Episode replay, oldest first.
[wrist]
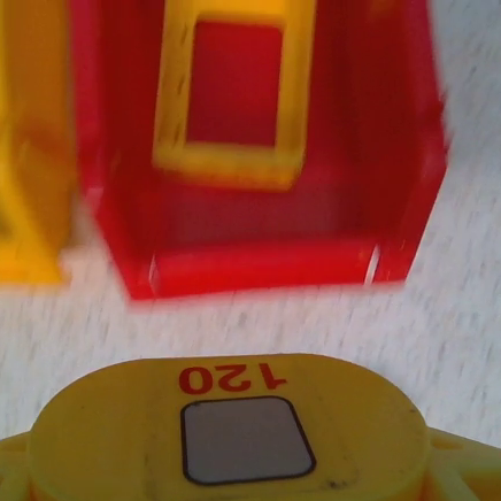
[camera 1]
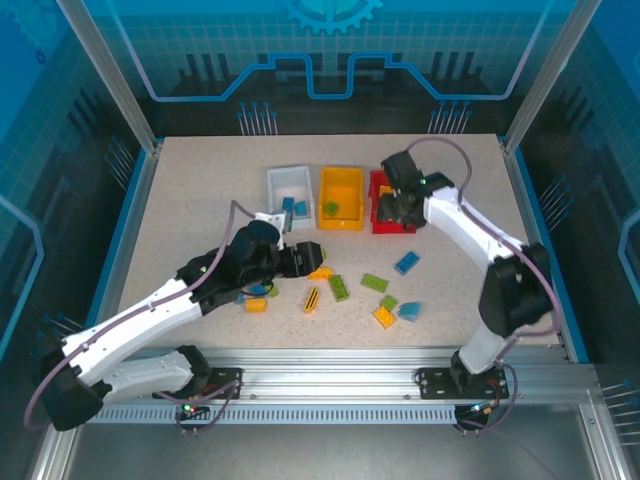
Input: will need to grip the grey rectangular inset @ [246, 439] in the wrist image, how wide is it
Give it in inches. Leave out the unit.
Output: 0.7
